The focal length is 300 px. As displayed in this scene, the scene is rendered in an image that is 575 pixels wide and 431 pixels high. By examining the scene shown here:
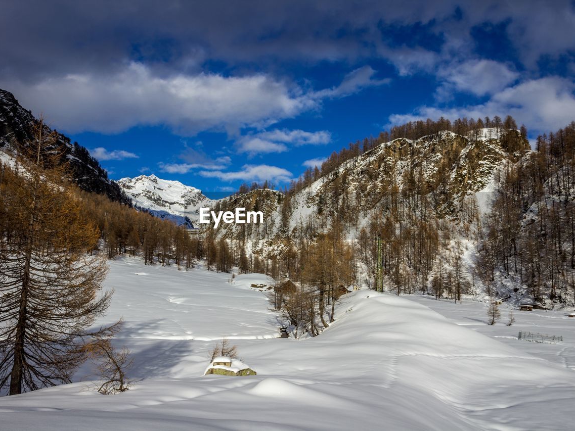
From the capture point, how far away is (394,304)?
32.4m

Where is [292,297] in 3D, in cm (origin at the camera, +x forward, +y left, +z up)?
(3561, -52, -978)

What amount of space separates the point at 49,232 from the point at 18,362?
16.6 feet

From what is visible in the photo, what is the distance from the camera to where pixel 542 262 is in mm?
64465

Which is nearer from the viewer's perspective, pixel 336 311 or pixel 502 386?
pixel 502 386

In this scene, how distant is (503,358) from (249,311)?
3462 cm

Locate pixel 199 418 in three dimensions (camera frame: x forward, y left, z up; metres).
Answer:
(5.13, 1.52, -3.51)

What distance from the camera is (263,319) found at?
42.3m

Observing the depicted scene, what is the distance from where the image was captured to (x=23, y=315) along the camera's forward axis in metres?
11.5

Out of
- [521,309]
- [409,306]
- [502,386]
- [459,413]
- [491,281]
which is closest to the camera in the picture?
[459,413]

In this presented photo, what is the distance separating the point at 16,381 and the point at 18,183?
7644 millimetres

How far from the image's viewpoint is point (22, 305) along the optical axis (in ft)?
38.0

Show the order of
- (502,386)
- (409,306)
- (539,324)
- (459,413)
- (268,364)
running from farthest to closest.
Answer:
(539,324), (409,306), (268,364), (502,386), (459,413)

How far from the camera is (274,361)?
17.6 metres

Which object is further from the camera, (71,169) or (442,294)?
(442,294)

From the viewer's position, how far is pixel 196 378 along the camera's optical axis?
10.6 metres

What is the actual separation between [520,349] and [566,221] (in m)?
64.9

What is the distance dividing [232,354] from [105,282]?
147 ft

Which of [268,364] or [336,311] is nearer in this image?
[268,364]

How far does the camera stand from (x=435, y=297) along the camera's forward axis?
69.5 metres

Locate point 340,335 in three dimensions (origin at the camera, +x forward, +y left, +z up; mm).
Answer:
(24858, -4336, -9942)

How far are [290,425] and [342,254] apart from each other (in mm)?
39702

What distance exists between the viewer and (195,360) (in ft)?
64.7
